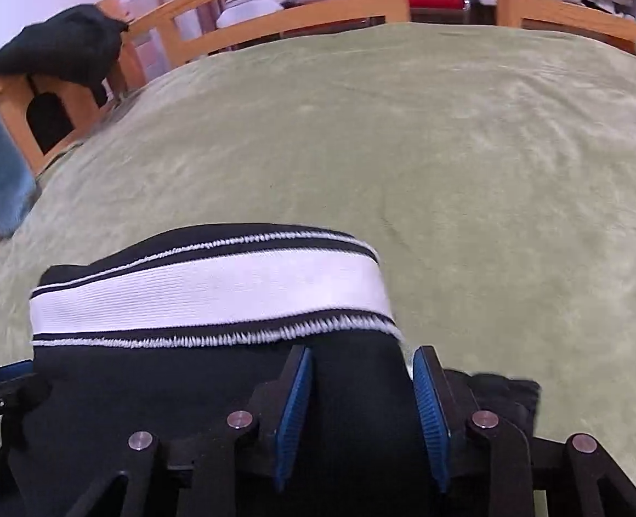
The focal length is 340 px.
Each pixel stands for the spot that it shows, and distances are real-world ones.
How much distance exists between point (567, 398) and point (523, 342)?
42 millimetres

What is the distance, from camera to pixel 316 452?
102 millimetres

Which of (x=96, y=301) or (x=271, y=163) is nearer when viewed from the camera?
(x=96, y=301)

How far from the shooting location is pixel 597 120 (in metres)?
0.29

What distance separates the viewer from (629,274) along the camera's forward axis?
0.16 metres

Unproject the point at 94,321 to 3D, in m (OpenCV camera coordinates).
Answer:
(-0.124, 0.032, 0.154)

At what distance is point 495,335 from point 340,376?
3.95 inches

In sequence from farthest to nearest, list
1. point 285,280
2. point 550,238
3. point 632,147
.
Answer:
1. point 632,147
2. point 550,238
3. point 285,280

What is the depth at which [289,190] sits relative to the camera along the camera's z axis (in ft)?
0.99

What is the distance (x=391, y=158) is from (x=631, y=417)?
0.921ft

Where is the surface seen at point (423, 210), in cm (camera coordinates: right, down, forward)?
(7.9, -3.7, 24.5)

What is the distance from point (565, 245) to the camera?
19.1cm

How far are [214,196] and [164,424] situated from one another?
0.807ft

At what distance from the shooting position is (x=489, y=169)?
0.860 feet

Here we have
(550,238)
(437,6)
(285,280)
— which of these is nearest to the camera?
(285,280)

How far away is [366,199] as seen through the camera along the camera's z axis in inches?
10.51

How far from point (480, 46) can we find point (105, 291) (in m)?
0.68

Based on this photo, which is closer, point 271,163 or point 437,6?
point 271,163

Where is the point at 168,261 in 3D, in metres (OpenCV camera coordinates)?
(-0.071, 0.001, 0.149)

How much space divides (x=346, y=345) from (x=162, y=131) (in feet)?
1.90

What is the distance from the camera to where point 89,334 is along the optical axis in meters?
0.15

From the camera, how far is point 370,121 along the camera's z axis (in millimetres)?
358

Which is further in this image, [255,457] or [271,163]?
[271,163]
